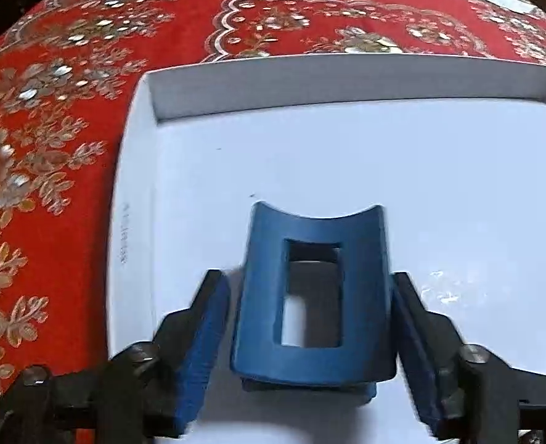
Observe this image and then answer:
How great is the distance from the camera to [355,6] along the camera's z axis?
36.6 cm

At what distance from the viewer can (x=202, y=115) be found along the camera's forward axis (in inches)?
8.71

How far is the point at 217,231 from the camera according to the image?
0.553ft

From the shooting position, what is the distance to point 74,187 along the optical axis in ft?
0.61

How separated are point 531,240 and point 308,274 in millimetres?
121

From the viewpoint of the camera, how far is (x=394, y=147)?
0.678 feet

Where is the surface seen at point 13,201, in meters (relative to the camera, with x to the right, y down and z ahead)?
(-0.147, -0.008, 0.177)

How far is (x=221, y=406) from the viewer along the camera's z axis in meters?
0.12

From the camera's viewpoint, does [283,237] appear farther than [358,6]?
No

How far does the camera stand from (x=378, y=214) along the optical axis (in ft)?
0.42

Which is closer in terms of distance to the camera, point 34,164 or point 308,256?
point 308,256

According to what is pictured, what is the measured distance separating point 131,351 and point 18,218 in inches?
5.66

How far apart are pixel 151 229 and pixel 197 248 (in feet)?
0.08

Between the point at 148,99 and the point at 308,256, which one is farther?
the point at 148,99

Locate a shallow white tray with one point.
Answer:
[354, 78]

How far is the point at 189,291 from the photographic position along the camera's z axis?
15.0 centimetres

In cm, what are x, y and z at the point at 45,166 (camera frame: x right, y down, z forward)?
(-13.5, -3.0, 19.5)

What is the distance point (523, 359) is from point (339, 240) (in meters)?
0.10
